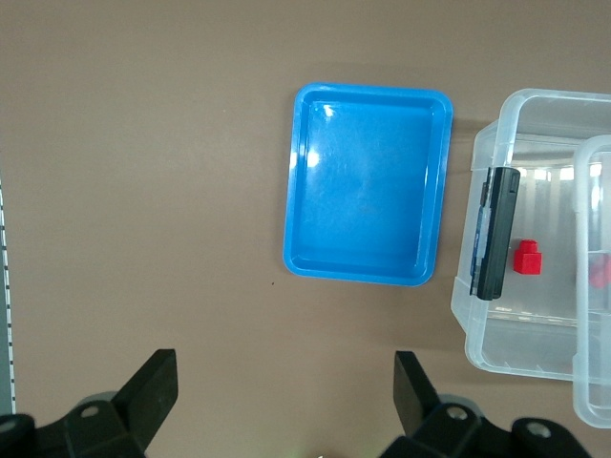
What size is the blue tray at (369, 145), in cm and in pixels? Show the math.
Physical span ~ 32.8 cm
Edges: (359, 279), (375, 87)
Span in the image = sqrt((375 - 359)**2 + (279 - 87)**2) = 193 px
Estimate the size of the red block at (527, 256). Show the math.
Physical span ~ 5.8 cm
Edges: (527, 239), (527, 274)
Span in the image = 274 - 239 = 35 px
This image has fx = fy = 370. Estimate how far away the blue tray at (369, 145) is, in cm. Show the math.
Depth = focal length * physical span / span in the image = 370 * 32.8 / 193 = 62.9 cm
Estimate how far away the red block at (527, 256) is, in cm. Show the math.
Depth = focal length * physical span / span in the image = 370 * 5.8 / 35 = 61.3 cm
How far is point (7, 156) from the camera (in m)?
0.69
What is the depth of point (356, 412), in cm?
71.6
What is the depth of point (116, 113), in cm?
67.1
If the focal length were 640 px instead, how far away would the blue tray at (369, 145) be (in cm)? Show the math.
Depth = focal length * physical span / span in the image = 640 * 32.8 / 193 = 108.8 cm
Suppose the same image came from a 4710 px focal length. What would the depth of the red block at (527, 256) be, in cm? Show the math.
Depth = focal length * physical span / span in the image = 4710 * 5.8 / 35 = 780.5 cm
